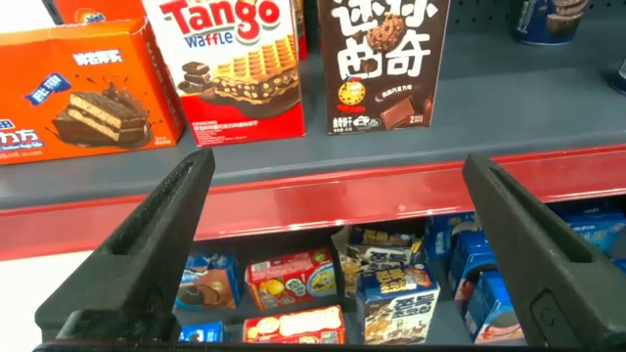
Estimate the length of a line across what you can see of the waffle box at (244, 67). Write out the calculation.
True size: about 9.7 cm
Edge pixels: (172, 73), (298, 64)
Size in the image = sqrt((298 - 172)^2 + (73 - 64)^2) = 126 px
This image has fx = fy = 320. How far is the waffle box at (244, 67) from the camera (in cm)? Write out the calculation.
Depth = focal length * true size / size in the image = 320 * 9.7 / 126 = 24.6 cm
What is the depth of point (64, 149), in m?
0.290
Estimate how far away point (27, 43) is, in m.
0.231
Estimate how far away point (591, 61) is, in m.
0.365
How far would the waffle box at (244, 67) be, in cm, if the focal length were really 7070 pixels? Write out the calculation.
Depth = focal length * true size / size in the image = 7070 * 9.7 / 126 = 544.3 cm
